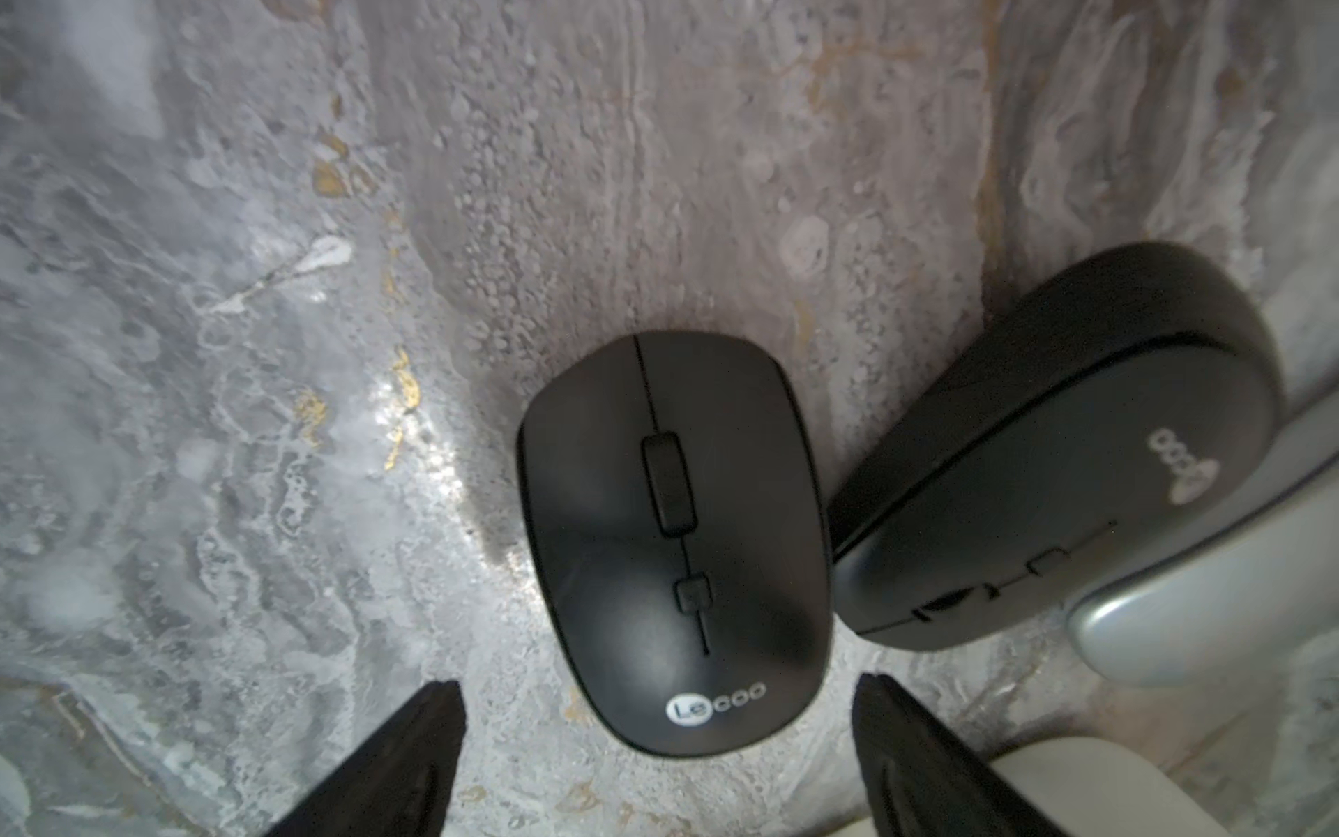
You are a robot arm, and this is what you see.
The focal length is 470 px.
Determine the length of the small black mouse located at (676, 527).
A) 85 mm
B) 53 mm
A) 85 mm
To grasp the small black mouse located at (676, 527), what opening width is needed?
A) 106 mm
B) 55 mm
B) 55 mm
How far is the small black mouse located at (676, 527) from me, looking through this camera?
A) 53 mm
B) 84 mm
C) 132 mm
B) 84 mm
